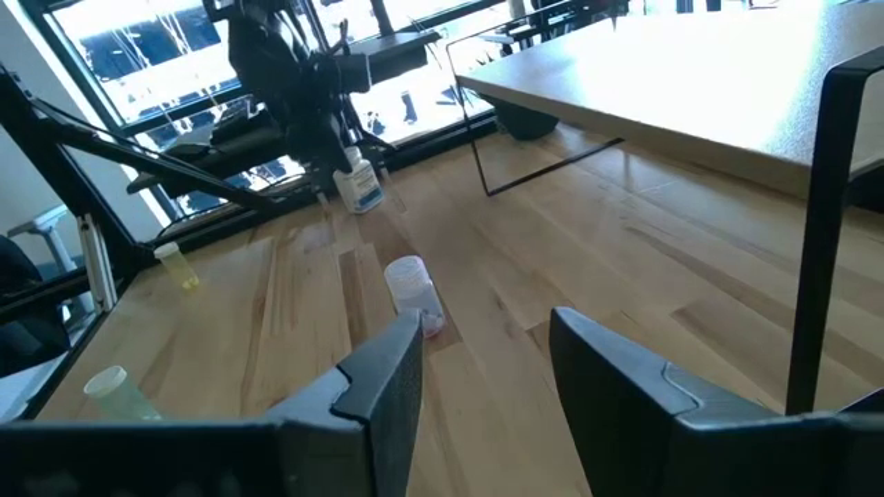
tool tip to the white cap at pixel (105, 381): 355 mm
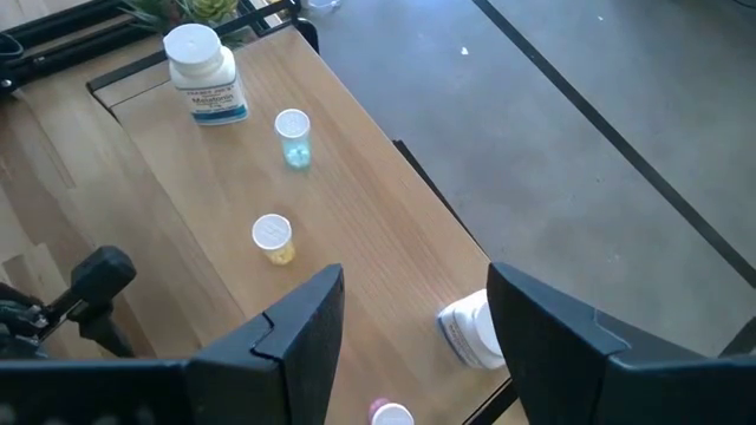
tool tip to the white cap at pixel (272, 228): 183 mm
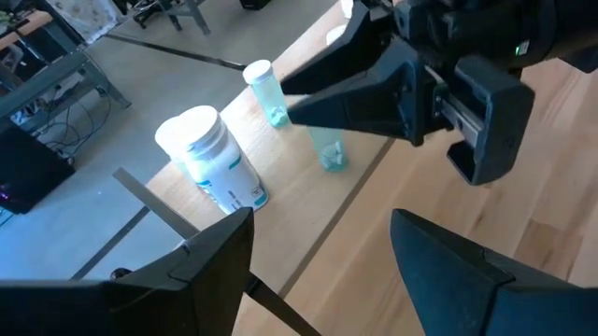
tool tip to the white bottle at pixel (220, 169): 111 mm
